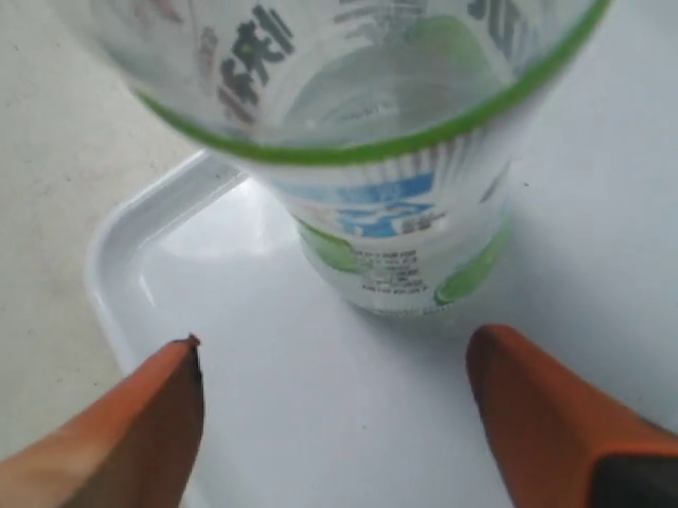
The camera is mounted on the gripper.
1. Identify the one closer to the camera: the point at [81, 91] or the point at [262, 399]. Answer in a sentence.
Of the point at [81, 91] and the point at [262, 399], nearest the camera position is the point at [262, 399].
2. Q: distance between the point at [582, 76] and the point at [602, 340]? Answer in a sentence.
As the crow flies, the point at [582, 76] to the point at [602, 340] is 10.1 cm.
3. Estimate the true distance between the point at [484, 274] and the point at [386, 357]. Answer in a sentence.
The segment joining the point at [484, 274] and the point at [386, 357] has a length of 4.7 cm.
